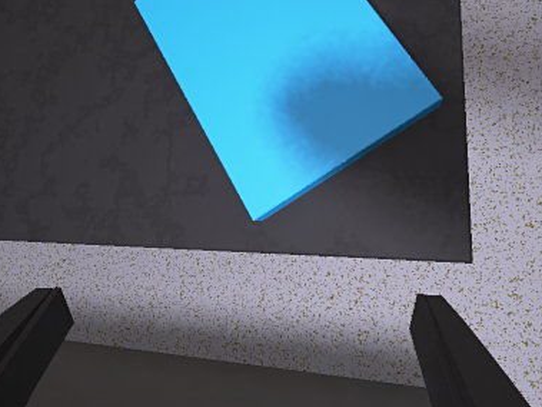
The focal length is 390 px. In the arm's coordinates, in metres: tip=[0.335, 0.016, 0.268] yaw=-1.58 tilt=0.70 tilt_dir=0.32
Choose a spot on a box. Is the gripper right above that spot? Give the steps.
Box: at (282, 56)
Going straight down, the gripper lands at: (349, 248)
Error right in the picture ~ -0.050 m
Error up in the picture ~ 0.150 m
Picture right, in the arm's axes = (cos(yaw), sin(yaw)) = (cos(-1.58), sin(-1.58)) = (-0.009, -1.000)
Picture up, in the arm's axes = (-sin(yaw), cos(yaw)) = (1.000, -0.009)
Move = error right * picture right + error up * picture up = -0.050 * (-0.009, -1.000) + 0.150 * (1.000, -0.009) = (0.150, 0.049) m
Goal = tip + move = (0.335, 0.016) + (0.150, 0.049) = (0.485, 0.065) m
Distance to move = sqrt(0.150**2 + 0.049**2) = 0.158 m
Lined up (within 0.02 m)? 0.158 >= 0.02, so no
